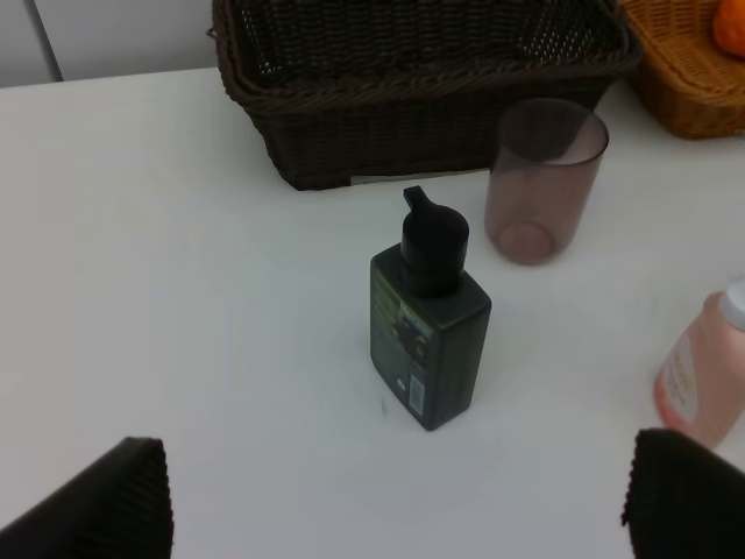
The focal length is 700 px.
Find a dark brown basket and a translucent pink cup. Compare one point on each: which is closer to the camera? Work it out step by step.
Dark brown basket: at (442, 128), depth ≈ 50.8 cm
Translucent pink cup: at (544, 181), depth ≈ 42.9 cm
Depths: 42.9 < 50.8
Answer: translucent pink cup
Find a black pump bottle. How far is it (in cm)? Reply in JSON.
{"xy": [428, 332], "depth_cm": 34.1}
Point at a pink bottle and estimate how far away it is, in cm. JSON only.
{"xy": [704, 373], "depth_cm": 36.9}
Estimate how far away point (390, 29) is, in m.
0.615
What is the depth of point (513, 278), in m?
0.488
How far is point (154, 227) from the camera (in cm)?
51.3
